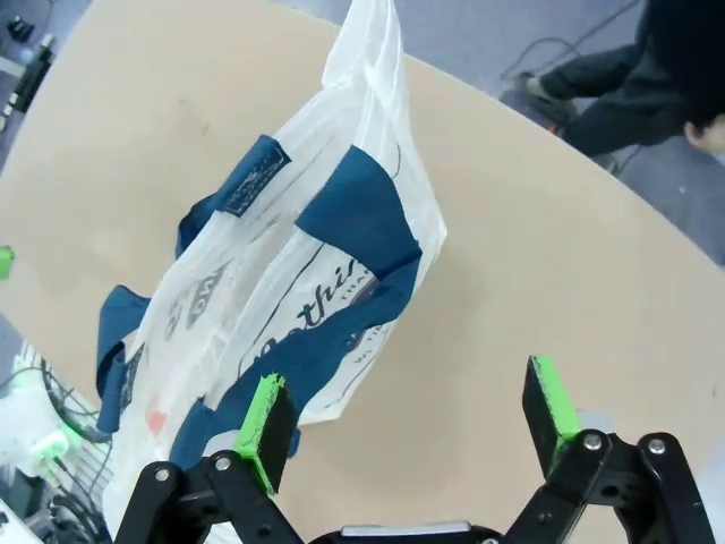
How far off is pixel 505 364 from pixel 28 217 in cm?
72.5

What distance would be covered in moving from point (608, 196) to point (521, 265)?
5.41 inches

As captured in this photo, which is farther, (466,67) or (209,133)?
(466,67)

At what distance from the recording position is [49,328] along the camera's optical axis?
503 mm

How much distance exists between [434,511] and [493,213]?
1.128 ft

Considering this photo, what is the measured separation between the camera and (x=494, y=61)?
116.4cm

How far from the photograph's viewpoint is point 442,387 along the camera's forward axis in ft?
1.406

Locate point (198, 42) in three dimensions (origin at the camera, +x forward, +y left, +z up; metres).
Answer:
(0.477, 0.218, 0.334)

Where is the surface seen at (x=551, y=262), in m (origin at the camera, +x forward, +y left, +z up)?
(0.412, -0.210, 0.023)

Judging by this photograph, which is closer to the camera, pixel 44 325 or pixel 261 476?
pixel 261 476

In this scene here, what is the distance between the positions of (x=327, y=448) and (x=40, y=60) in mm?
2417

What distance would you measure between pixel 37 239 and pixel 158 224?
0.251 metres

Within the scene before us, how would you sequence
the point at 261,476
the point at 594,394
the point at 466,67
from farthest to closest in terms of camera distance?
1. the point at 466,67
2. the point at 594,394
3. the point at 261,476

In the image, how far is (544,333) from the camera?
413mm

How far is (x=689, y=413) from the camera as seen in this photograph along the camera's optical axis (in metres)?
0.383

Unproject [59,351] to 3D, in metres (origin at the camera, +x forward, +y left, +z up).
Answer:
(0.499, 0.441, -0.101)

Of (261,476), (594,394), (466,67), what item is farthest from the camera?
(466,67)

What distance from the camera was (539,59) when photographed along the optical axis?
3.751 ft

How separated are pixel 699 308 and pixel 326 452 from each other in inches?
19.15

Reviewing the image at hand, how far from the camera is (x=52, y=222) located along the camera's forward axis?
1.663 feet

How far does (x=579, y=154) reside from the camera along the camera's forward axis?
1.341 feet

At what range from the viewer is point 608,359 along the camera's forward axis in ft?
1.321

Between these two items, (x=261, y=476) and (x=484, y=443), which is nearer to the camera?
(x=261, y=476)
